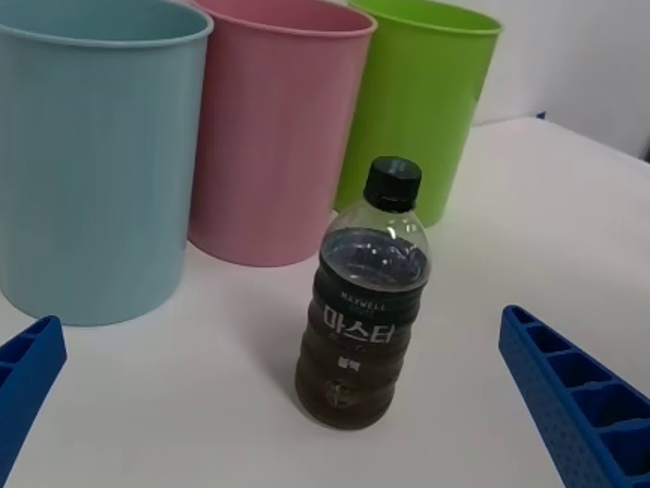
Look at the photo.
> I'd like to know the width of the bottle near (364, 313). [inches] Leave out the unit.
2.6
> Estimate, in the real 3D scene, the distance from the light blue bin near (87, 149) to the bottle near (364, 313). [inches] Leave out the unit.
8.0
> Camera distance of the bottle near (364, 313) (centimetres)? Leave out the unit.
34.6
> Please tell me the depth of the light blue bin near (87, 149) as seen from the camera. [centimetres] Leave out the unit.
38.4
